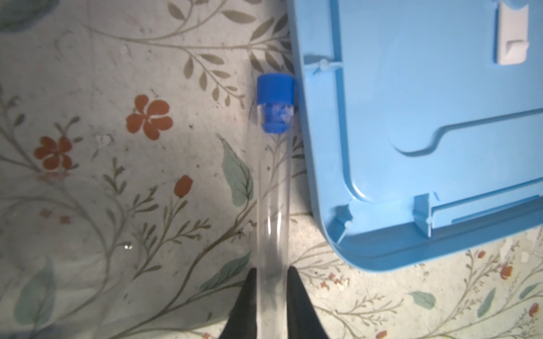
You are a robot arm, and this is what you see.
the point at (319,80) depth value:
83 millimeters.
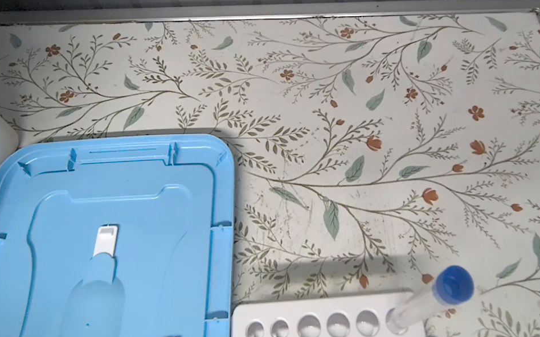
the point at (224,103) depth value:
436 millimeters.
